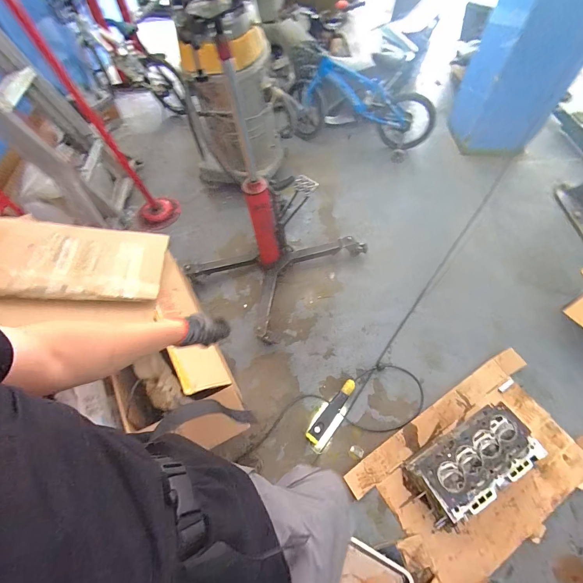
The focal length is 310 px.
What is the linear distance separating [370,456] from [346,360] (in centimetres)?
42.9

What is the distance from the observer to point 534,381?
1.519m

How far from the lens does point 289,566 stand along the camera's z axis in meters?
0.473

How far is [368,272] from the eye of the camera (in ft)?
5.810

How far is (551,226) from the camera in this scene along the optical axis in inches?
77.67

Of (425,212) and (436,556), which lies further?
(425,212)

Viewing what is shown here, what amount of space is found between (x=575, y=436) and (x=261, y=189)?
1809 mm

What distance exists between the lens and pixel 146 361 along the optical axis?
3.969 ft

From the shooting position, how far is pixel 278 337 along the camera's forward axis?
5.211ft

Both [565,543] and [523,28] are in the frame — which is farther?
[523,28]

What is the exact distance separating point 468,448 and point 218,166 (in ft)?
6.815

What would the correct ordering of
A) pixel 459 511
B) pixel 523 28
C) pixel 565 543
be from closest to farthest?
pixel 459 511 < pixel 565 543 < pixel 523 28

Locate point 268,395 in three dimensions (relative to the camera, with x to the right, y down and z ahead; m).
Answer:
(-0.108, 0.490, 1.459)

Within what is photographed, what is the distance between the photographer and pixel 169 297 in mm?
1315

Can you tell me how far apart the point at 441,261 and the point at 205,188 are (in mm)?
1707

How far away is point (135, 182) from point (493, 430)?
2.403 m

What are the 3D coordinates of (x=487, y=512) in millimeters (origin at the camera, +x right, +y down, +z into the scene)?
(792, 893, 1249)

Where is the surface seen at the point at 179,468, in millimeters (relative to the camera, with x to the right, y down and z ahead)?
(-124, 195, 341)

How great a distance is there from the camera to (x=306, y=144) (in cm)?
235.6

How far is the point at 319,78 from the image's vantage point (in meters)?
2.210

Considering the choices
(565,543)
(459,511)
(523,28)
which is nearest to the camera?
(459,511)

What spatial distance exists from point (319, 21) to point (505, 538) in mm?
2922

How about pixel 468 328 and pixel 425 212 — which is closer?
pixel 468 328
